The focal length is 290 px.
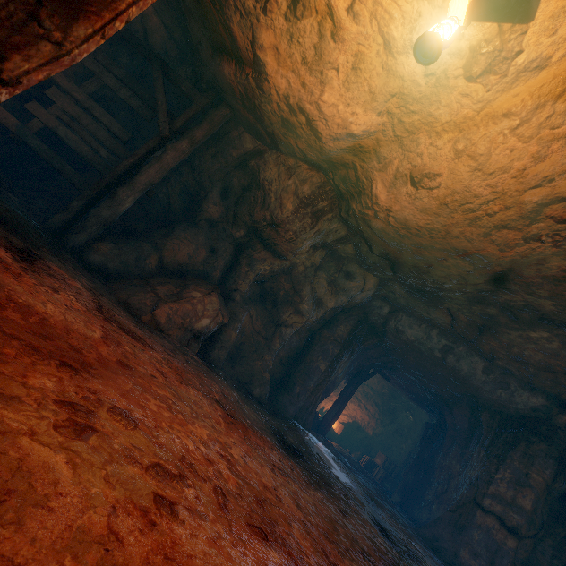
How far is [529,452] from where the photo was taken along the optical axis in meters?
7.74

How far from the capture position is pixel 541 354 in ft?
23.0

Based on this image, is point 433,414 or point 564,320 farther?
point 433,414

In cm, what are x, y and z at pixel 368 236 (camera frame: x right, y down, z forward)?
(205, -111, 691)

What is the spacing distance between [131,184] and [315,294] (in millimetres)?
5728

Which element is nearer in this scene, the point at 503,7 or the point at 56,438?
the point at 56,438

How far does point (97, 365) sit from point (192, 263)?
17.4 ft

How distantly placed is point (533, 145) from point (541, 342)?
521cm

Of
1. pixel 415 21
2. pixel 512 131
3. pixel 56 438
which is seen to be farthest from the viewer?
pixel 512 131

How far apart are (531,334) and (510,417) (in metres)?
3.77

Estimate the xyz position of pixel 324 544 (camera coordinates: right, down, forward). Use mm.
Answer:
(330, 2087, 2292)

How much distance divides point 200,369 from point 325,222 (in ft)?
15.0

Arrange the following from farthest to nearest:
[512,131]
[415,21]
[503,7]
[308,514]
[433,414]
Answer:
[433,414], [512,131], [415,21], [503,7], [308,514]

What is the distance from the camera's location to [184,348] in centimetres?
517

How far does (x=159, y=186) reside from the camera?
7.50m

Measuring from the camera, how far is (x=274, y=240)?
726cm

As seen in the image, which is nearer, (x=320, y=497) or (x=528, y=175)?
(x=320, y=497)

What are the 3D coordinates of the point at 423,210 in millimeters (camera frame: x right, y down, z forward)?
(2435, -1255, 5002)

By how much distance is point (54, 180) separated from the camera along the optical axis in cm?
681

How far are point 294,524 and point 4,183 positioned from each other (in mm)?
7268

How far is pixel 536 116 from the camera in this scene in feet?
11.5

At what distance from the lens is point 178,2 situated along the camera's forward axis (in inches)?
214

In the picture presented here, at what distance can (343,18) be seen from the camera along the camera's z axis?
12.3 ft
